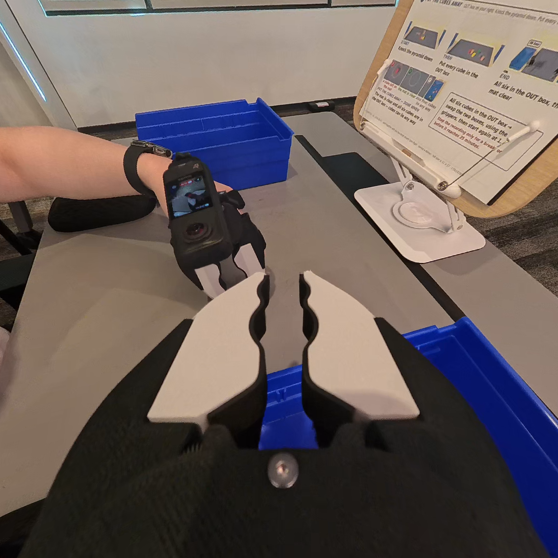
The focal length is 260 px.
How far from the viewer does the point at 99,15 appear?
2037 millimetres

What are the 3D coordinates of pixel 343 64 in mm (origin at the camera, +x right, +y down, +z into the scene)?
(685, -2223, 2777)

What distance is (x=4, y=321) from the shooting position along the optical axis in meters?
1.22

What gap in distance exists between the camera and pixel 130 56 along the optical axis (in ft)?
7.34

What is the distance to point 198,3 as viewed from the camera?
2.19 metres

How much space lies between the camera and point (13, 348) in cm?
34.6

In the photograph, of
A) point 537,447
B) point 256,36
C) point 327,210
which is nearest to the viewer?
point 537,447

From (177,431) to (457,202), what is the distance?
38.9cm

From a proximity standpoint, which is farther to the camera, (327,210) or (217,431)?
(327,210)

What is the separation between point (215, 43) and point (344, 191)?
2.65m

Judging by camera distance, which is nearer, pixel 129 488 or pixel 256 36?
pixel 129 488

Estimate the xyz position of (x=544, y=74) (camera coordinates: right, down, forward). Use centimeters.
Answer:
(26.0, -19.9, 25.3)

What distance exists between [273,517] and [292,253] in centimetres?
41.5

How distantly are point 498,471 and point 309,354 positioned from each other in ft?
0.16

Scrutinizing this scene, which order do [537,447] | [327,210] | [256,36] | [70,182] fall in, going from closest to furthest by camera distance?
[537,447] → [70,182] → [327,210] → [256,36]

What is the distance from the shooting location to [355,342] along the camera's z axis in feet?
0.28

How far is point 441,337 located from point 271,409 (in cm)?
18.6

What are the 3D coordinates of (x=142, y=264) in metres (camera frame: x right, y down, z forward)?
(-0.222, -0.023, 0.437)

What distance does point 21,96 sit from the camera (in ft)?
6.83

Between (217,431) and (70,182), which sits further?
(70,182)

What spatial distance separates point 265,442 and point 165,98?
10.039ft

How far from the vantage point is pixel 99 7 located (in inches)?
80.65

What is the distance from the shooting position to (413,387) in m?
0.07
